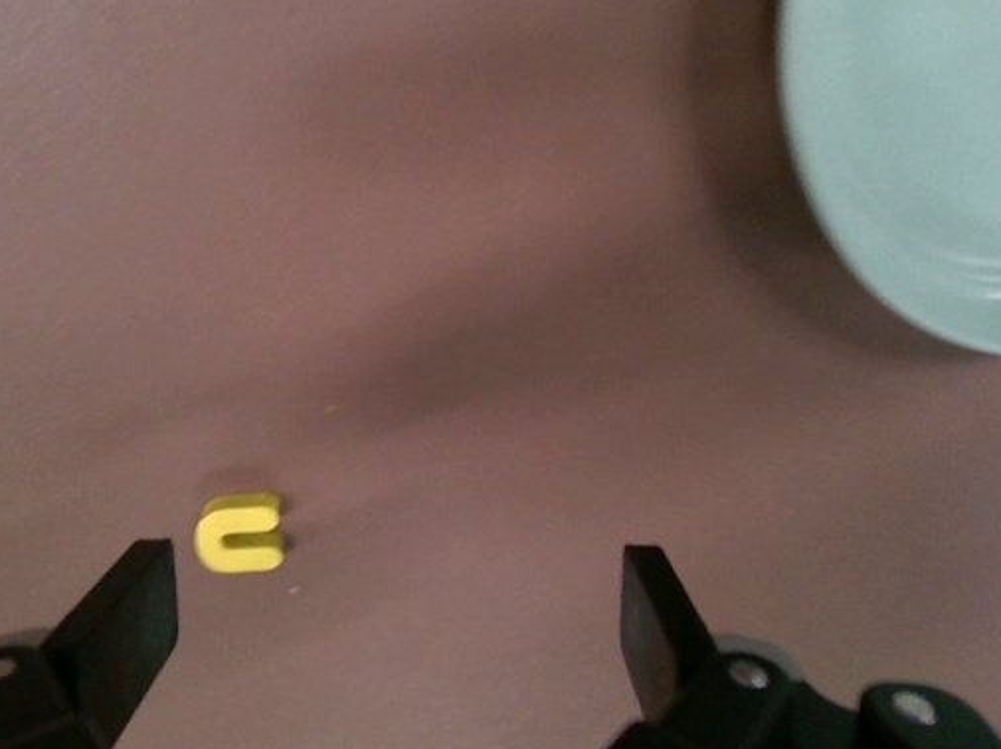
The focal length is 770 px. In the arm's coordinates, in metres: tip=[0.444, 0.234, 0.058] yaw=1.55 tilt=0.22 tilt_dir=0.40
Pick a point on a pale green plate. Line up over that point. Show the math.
Pale green plate: at (932, 8)
Where the gripper would land: (395, 415)
Offset right in the image ~ 0.144 m
Offset up in the image ~ 0.113 m
Image right, in the arm's axes = (cos(yaw), sin(yaw)) = (cos(1.55), sin(1.55)) = (0.021, 1.000)
Image up, in the arm's axes = (-sin(yaw), cos(yaw)) = (-1.000, 0.021)
Move = offset right * image right + offset up * image up = 0.144 * (0.021, 1.000) + 0.113 * (-1.000, 0.021) = (-0.110, 0.146) m
Goal = tip + move = (0.444, 0.234) + (-0.110, 0.146) = (0.334, 0.380) m
Distance to move = sqrt((-0.110)**2 + 0.146**2) = 0.183 m
Lined up to begin with (within 0.02 m)? 0.183 >= 0.02, so no
